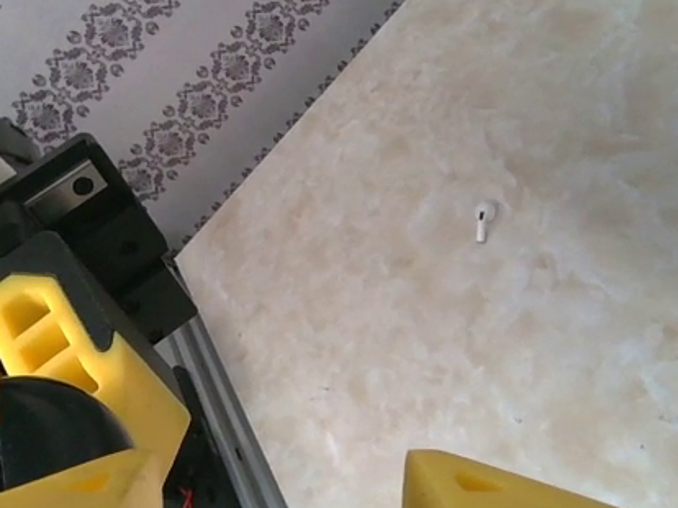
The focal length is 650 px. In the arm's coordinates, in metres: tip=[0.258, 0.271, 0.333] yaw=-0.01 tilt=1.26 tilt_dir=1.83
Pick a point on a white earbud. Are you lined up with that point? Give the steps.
White earbud: at (483, 220)
Spot straight below the gripper: below the picture
Offset right in the picture ≈ -0.055 m
Offset up in the picture ≈ 0.297 m
Picture right, in the arm's axes = (cos(yaw), sin(yaw)) = (cos(-0.01), sin(-0.01)) = (1.000, -0.010)
Picture up, in the arm's axes = (-sin(yaw), cos(yaw)) = (0.010, 1.000)
Move = offset right * picture right + offset up * picture up = -0.055 * (1.000, -0.010) + 0.297 * (0.010, 1.000) = (-0.052, 0.298) m
Goal = tip + move = (0.258, 0.271) + (-0.052, 0.298) = (0.206, 0.569) m
Length of the move = sqrt((-0.052)^2 + 0.298^2) = 0.303 m
Lined up (within 0.02 m)? 0.303 >= 0.02, so no
